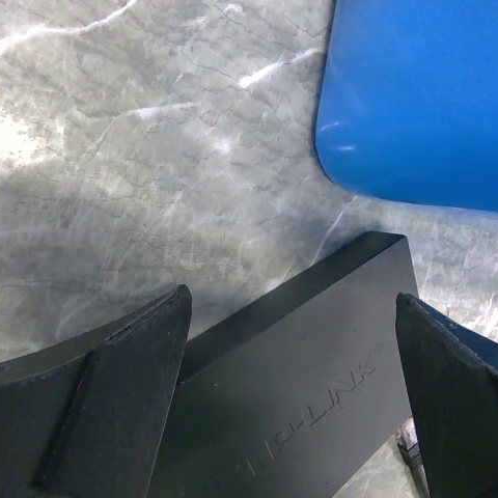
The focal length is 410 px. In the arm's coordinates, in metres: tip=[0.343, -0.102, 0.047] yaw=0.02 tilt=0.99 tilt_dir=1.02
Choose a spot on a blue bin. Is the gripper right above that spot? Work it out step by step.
Blue bin: pixel (482, 106)
Going straight down, the gripper lands at: (242, 285)
Offset right in the image: about 0.016 m
Offset up in the image: about 0.061 m
Image right, in the arm's axes = (cos(yaw), sin(yaw)) = (cos(0.02), sin(0.02)) = (1.000, 0.020)
Image up, in the arm's axes = (-sin(yaw), cos(yaw)) = (-0.020, 1.000)
Move = offset right * image right + offset up * image up = 0.016 * (1.000, 0.020) + 0.061 * (-0.020, 1.000) = (0.015, 0.061) m
Goal = tip + move = (0.343, -0.102) + (0.015, 0.061) = (0.358, -0.041) m
Distance to move = sqrt(0.015^2 + 0.061^2) = 0.063 m
Lined up (within 0.02 m)? 0.063 >= 0.02, so no
